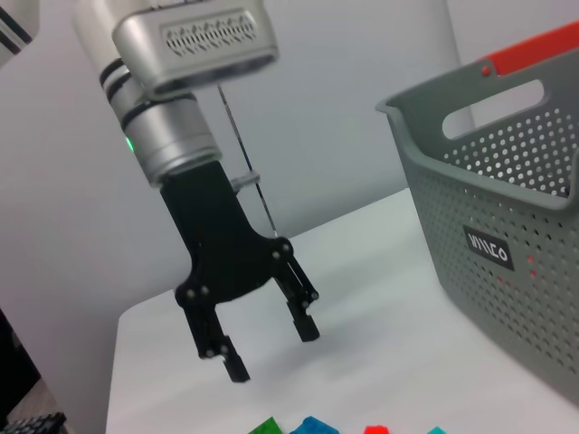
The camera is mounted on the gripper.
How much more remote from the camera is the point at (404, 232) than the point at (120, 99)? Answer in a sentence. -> It's 33.5 cm deeper.
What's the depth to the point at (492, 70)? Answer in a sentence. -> It's roughly 53.6 cm from the lens.
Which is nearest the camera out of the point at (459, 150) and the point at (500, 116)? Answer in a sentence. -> Pretty sure it's the point at (459, 150).
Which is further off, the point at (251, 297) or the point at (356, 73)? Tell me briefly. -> The point at (356, 73).
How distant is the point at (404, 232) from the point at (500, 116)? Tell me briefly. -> Around 24.5 cm, point to point.
